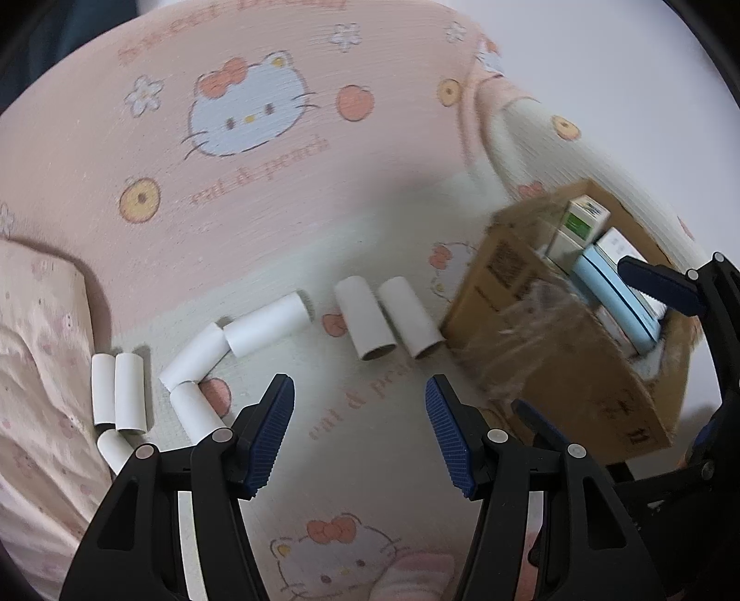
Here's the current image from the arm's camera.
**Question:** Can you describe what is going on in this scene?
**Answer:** Several white cylinders lie scattered on a pink and pale cloth printed with cartoon cats and fruit. An open cardboard box with smaller packages inside stands on the right. Black gripper fingers with dark blue pads reach in from the bottom and the right side.

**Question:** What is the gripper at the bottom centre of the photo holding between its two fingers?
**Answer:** It isn't holding anything, as its two fingers are open with only the cloth visible between them.

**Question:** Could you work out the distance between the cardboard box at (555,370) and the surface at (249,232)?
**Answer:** The surface at (249,232) lies at a distance from the cardboard box at (555,370) of about 40 centimeters.

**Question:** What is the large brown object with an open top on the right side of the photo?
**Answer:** It is an open cardboard box.

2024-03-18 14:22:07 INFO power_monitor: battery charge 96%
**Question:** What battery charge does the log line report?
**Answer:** The log line reports a battery charge of 96%.

